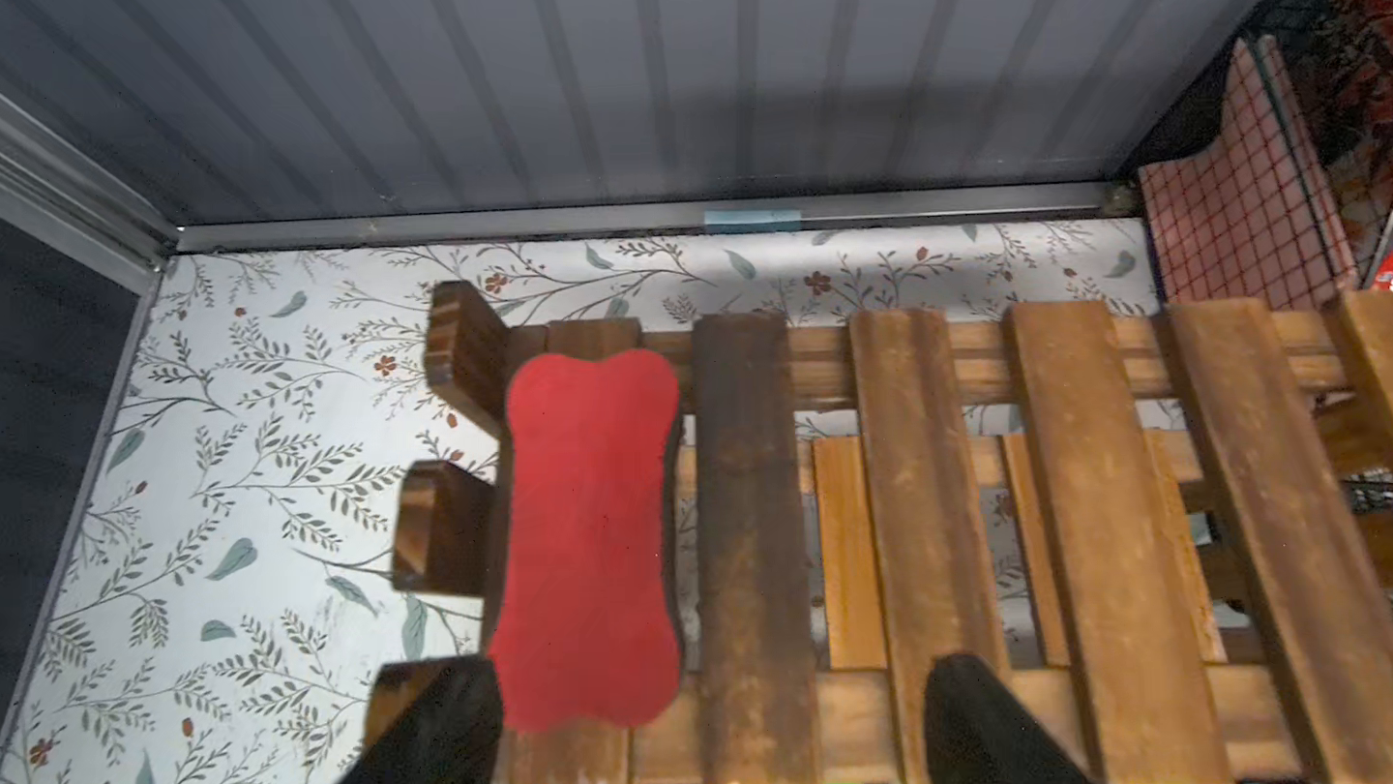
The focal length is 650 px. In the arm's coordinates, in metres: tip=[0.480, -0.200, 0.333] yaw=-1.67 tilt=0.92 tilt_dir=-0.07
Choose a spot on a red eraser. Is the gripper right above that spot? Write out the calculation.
Red eraser: at (582, 648)
Where the gripper would land: (712, 679)
Offset right in the image: about -0.026 m
Offset up in the image: about 0.005 m
Image right, in the arm's axes = (cos(yaw), sin(yaw)) = (cos(-1.67), sin(-1.67)) = (-0.099, -0.995)
Image up, in the arm's axes = (-sin(yaw), cos(yaw)) = (0.995, -0.099)
Move = offset right * image right + offset up * image up = -0.026 * (-0.099, -0.995) + 0.005 * (0.995, -0.099) = (0.008, 0.025) m
New position = tip + move = (0.480, -0.200) + (0.008, 0.025) = (0.488, -0.175) m
Distance to move = sqrt(0.008^2 + 0.025^2) = 0.026 m
Lined up (within 0.02 m)? 0.026 >= 0.02, so no
